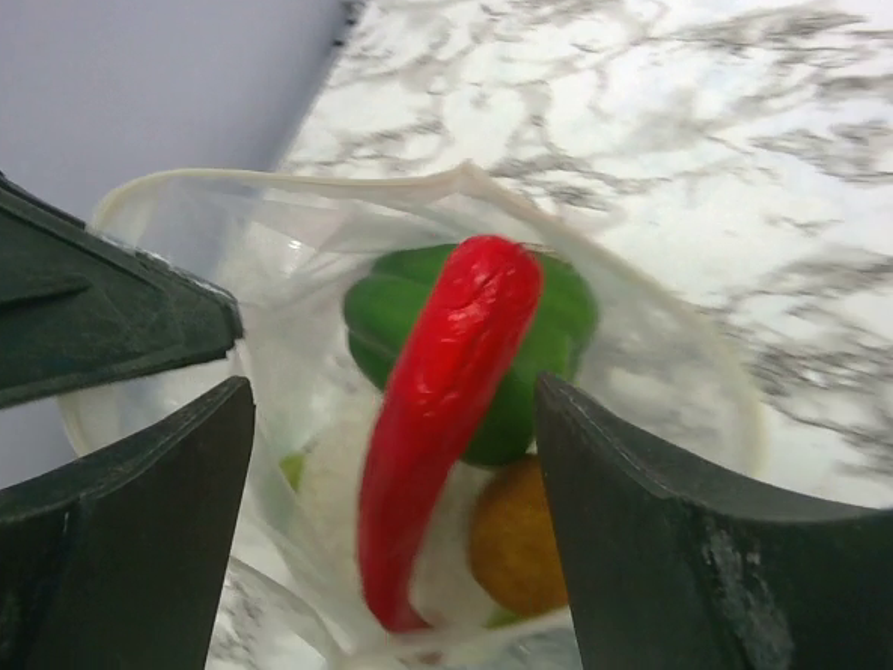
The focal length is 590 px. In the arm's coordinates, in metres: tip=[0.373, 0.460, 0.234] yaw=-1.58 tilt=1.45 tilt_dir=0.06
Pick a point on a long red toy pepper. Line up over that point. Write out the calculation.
Long red toy pepper: at (476, 316)
Going straight down, the gripper lands at: (418, 409)
Error right in the picture ≈ 0.020 m
Error up in the picture ≈ 0.021 m
Picture right, in the arm's axes = (cos(yaw), sin(yaw)) = (cos(-1.58), sin(-1.58)) = (-0.009, -1.000)
Picture up, in the arm's axes = (-sin(yaw), cos(yaw)) = (1.000, -0.009)
Move = error right × picture right + error up × picture up = 0.020 × (-0.009, -1.000) + 0.021 × (1.000, -0.009) = (0.021, -0.020) m
Target = tip + move = (0.373, 0.460) + (0.021, -0.020) = (0.394, 0.440) m
Length of the move = √(0.021² + (-0.020)²) = 0.029 m
Lined up already (within 0.02 m)? 0.029 ≥ 0.02, so no
